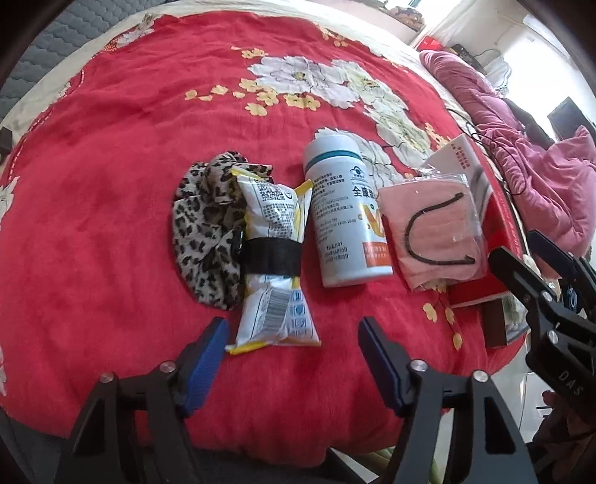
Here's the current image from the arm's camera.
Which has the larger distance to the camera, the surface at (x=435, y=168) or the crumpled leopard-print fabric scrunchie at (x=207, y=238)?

That would be the surface at (x=435, y=168).

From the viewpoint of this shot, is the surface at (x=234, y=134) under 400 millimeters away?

Yep

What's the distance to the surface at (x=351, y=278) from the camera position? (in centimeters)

That's 13.1 centimeters.

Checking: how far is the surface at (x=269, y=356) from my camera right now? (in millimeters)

Its depth is about 129 millimeters.

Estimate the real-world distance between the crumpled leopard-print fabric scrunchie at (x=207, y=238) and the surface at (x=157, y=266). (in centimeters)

3.7 centimeters or so.

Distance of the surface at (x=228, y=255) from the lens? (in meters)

It's 0.125 meters away.

